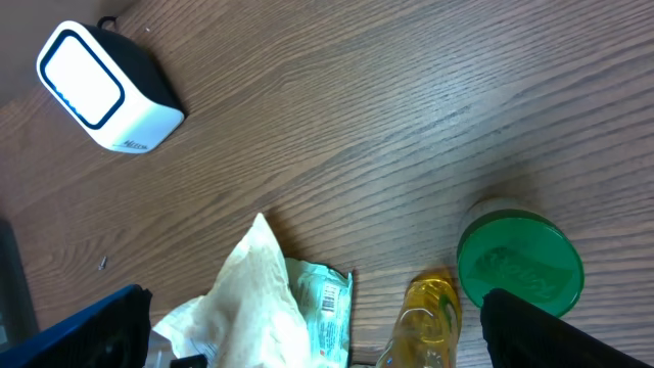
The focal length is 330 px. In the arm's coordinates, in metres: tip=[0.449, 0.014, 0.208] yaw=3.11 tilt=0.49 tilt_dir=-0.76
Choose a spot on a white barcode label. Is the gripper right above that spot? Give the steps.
White barcode label: pixel (330, 290)
Going straight down, the gripper lands at: (415, 198)
Gap right in the picture ~ -0.071 m
Gap up in the picture ~ -0.090 m
Picture right, in the arm's axes = (cos(yaw), sin(yaw)) = (cos(3.11), sin(3.11)) = (-1.000, 0.032)
Picture up, in the arm's axes = (-sin(yaw), cos(yaw)) = (-0.032, -1.000)
Move = gap right * picture right + gap up * picture up = -0.071 * (-1.000, 0.032) + (-0.090) * (-0.032, -1.000) = (0.074, 0.088) m
New position = tip + move = (0.449, 0.014) + (0.074, 0.088) = (0.523, 0.102) m
Length of the move = sqrt(0.074**2 + 0.088**2) = 0.115 m
Lined up (within 0.02 m)? 0.115 >= 0.02, so no
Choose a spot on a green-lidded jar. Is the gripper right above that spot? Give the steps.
Green-lidded jar: pixel (516, 254)
Going straight down, the gripper lands at: (415, 198)
Gap right in the picture ~ 0.069 m
Gap up in the picture ~ -0.017 m
Picture right, in the arm's axes = (cos(yaw), sin(yaw)) = (cos(3.11), sin(3.11)) = (-1.000, 0.032)
Picture up, in the arm's axes = (-sin(yaw), cos(yaw)) = (-0.032, -1.000)
Move = gap right * picture right + gap up * picture up = 0.069 * (-1.000, 0.032) + (-0.017) * (-0.032, -1.000) = (-0.068, 0.019) m
New position = tip + move = (0.449, 0.014) + (-0.068, 0.019) = (0.381, 0.033) m
Length of the move = sqrt((-0.068)**2 + 0.019**2) = 0.071 m
Lined up (within 0.02 m)? 0.071 >= 0.02, so no
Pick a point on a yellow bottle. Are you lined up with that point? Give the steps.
Yellow bottle: pixel (423, 341)
Going straight down, the gripper lands at: (415, 198)
Gap right in the picture ~ 0.020 m
Gap up in the picture ~ -0.080 m
Picture right, in the arm's axes = (cos(yaw), sin(yaw)) = (cos(3.11), sin(3.11)) = (-1.000, 0.032)
Picture up, in the arm's axes = (-sin(yaw), cos(yaw)) = (-0.032, -1.000)
Move = gap right * picture right + gap up * picture up = 0.020 * (-1.000, 0.032) + (-0.080) * (-0.032, -1.000) = (-0.017, 0.081) m
New position = tip + move = (0.449, 0.014) + (-0.017, 0.081) = (0.432, 0.095) m
Length of the move = sqrt((-0.017)**2 + 0.081**2) = 0.083 m
Lined up (within 0.02 m)? 0.083 >= 0.02, so no
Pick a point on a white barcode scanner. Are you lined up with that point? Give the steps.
White barcode scanner: pixel (100, 76)
Going straight down, the gripper lands at: (415, 198)
Gap right in the picture ~ -0.300 m
Gap up in the picture ~ 0.113 m
Picture right, in the arm's axes = (cos(yaw), sin(yaw)) = (cos(3.11), sin(3.11)) = (-1.000, 0.032)
Picture up, in the arm's axes = (-sin(yaw), cos(yaw)) = (-0.032, -1.000)
Move = gap right * picture right + gap up * picture up = -0.300 * (-1.000, 0.032) + 0.113 * (-0.032, -1.000) = (0.296, -0.123) m
New position = tip + move = (0.449, 0.014) + (0.296, -0.123) = (0.745, -0.109) m
Length of the move = sqrt(0.296**2 + (-0.123)**2) = 0.321 m
Lined up (within 0.02 m)? 0.321 >= 0.02, so no
